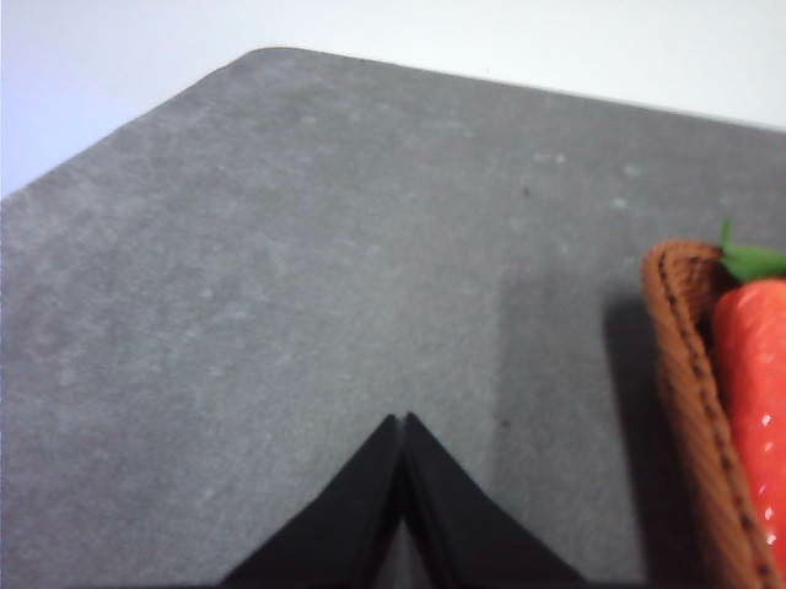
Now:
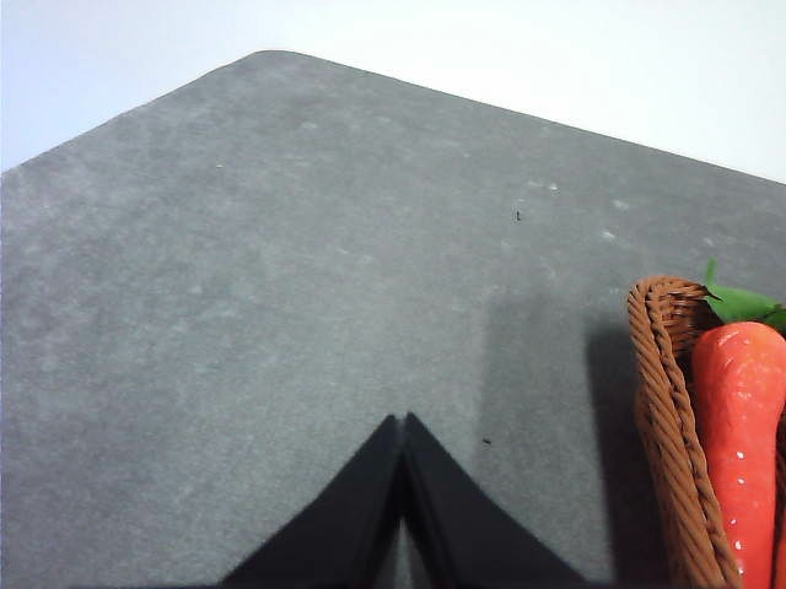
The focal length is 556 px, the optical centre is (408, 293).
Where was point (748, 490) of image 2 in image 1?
[776, 455]
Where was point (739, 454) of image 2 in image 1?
[766, 418]
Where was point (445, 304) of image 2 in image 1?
[456, 288]
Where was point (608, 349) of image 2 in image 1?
[626, 319]
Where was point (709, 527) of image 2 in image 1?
[736, 496]
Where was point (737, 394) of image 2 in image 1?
[759, 356]
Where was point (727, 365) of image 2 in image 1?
[748, 327]
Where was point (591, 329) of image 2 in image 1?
[608, 301]
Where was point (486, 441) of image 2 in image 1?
[506, 423]
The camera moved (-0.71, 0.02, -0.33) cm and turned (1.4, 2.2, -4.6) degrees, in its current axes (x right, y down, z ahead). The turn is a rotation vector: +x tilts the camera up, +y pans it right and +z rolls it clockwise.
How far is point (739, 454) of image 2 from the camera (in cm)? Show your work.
Match in image 1: (766, 418)
Lens distortion: small
Corrected for the turn = (766, 418) rotated by (-1.4, -2.2, 4.6) degrees = (727, 456)
Disparity in x = 727 − 739 = -12 px
Pixels from centre = 727 − 408 = 319 px
Depth = (focal length × move right − pixels from centre × move ahead) / disparity = (556 × (-0.71) − 319 × (-0.33)) / (-12) = (-394.76 − (-105.27)) / (-12) = -289.49 / (-12) = 24.1 cm
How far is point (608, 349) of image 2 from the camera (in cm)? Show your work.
Match in image 1: (626, 319)
Lens distortion: small
Corrected for the turn = (626, 319) rotated by (-1.4, -2.2, 4.6) degrees = (599, 349)
Disparity in x = 599 − 608 = -9 px, too small to triangulate
Depth by eye ≈ 35.9 cm
